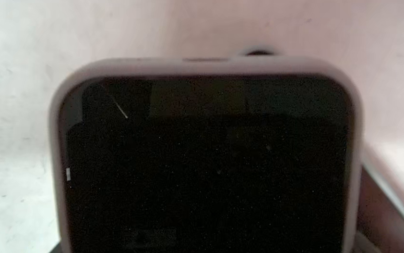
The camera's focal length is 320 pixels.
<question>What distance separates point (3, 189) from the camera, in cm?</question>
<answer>About 13.6 cm</answer>
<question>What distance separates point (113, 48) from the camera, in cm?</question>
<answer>About 12.3 cm</answer>
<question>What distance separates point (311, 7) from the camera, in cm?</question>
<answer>About 12.3 cm</answer>
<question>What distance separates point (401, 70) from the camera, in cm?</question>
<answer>About 13.1 cm</answer>
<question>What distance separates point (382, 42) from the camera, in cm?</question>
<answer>About 12.7 cm</answer>
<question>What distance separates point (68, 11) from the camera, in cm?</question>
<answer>About 11.9 cm</answer>
